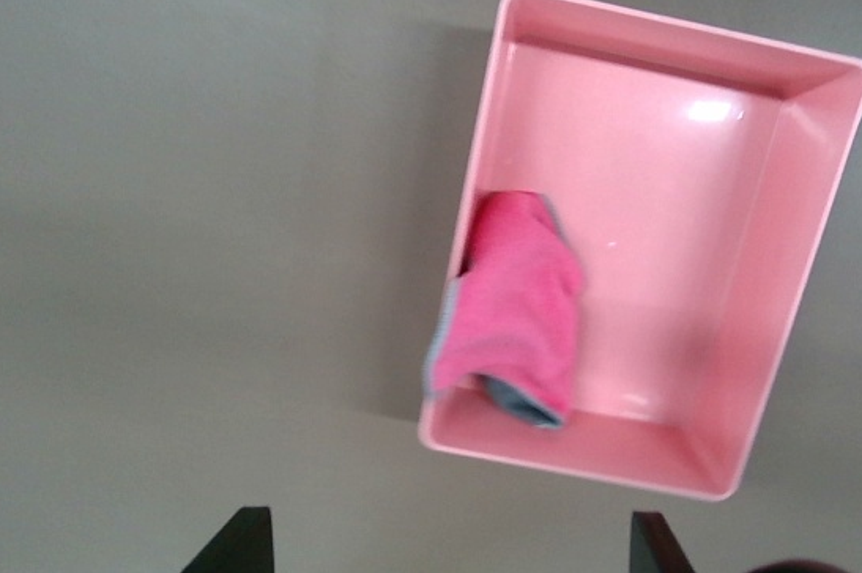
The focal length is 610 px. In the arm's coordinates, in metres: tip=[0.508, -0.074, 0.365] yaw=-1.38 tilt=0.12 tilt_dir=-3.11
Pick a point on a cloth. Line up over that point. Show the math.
Cloth: at (516, 317)
Spot straight below the gripper: (485, 294)
Error right in the image ≈ 0.022 m
Error up in the image ≈ -0.018 m
Image right, in the arm's axes = (cos(yaw), sin(yaw)) = (cos(-1.38), sin(-1.38)) = (0.190, -0.982)
Image up, in the arm's axes = (-sin(yaw), cos(yaw)) = (0.982, 0.190)
Move = error right × image right + error up × image up = 0.022 × (0.190, -0.982) + (-0.018) × (0.982, 0.190) = (-0.013, -0.025) m
Goal = tip + move = (0.508, -0.074) + (-0.013, -0.025) = (0.495, -0.099) m
Distance to move = √((-0.013)² + (-0.025)²) = 0.028 m
Lined up before the move (within 0.02 m)? 0.028 ≥ 0.02, so no
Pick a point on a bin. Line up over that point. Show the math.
Bin: at (683, 189)
Spot straight below the gripper: (485, 294)
Error right in the image ≈ 0.162 m
Error up in the image ≈ 0.069 m
Image right, in the arm's axes = (cos(yaw), sin(yaw)) = (cos(-1.38), sin(-1.38)) = (0.190, -0.982)
Image up, in the arm's axes = (-sin(yaw), cos(yaw)) = (0.982, 0.190)
Move = error right × image right + error up × image up = 0.162 × (0.190, -0.982) + 0.069 × (0.982, 0.190) = (0.099, -0.146) m
Goal = tip + move = (0.508, -0.074) + (0.099, -0.146) = (0.607, -0.220) m
Distance to move = √(0.099² + (-0.146)²) = 0.176 m
Lined up before the move (within 0.02 m)? 0.176 ≥ 0.02, so no
